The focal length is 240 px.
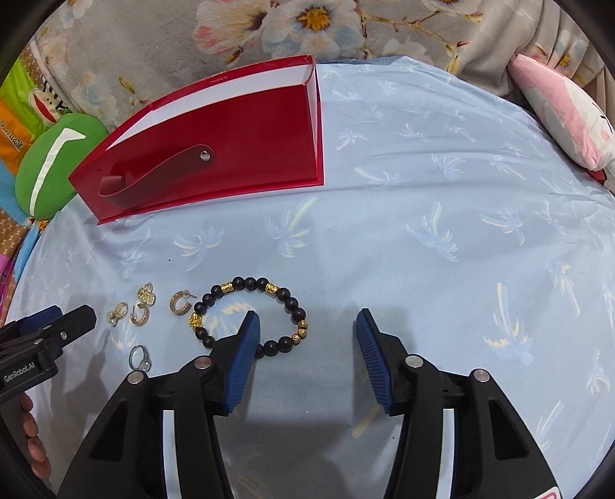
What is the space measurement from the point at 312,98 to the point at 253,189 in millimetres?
99

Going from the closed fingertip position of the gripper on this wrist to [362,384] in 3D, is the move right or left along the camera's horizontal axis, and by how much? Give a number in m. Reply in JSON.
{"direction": "right", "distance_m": 0.026}

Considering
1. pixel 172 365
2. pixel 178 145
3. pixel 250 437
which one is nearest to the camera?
pixel 250 437

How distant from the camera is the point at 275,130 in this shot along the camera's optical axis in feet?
0.544

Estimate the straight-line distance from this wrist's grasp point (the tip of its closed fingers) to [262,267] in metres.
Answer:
0.053

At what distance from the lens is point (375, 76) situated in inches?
13.84

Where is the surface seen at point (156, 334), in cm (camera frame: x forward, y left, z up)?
(13.6, 10.7, -5.4)

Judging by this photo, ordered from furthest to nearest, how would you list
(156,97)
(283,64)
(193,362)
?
(156,97), (283,64), (193,362)

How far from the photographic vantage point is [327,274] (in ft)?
0.485

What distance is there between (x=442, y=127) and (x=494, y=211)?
181mm

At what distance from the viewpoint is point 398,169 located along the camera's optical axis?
8.17 inches

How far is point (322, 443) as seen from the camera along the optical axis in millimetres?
90

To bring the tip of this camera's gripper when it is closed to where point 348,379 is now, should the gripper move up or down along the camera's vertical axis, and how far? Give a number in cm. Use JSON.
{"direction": "down", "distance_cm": 2.5}

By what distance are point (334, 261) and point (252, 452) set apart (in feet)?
0.408

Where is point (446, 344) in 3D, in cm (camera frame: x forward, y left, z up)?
(11.0, -7.6, -4.8)

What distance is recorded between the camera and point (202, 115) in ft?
0.490

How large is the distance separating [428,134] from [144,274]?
1.161 ft

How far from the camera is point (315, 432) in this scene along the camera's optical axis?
94mm

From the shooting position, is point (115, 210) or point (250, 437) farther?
point (115, 210)

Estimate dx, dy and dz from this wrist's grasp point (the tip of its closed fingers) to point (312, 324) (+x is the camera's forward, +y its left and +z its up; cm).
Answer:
(0.1, -0.1, -0.1)

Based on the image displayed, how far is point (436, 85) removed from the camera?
331 millimetres

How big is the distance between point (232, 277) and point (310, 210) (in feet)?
0.252

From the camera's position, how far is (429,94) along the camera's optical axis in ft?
1.053

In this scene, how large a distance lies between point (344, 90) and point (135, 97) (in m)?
0.526

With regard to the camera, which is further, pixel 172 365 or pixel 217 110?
pixel 217 110

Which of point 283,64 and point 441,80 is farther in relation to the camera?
point 441,80

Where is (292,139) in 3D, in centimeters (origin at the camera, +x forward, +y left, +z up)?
(17.3, 1.3, 9.5)
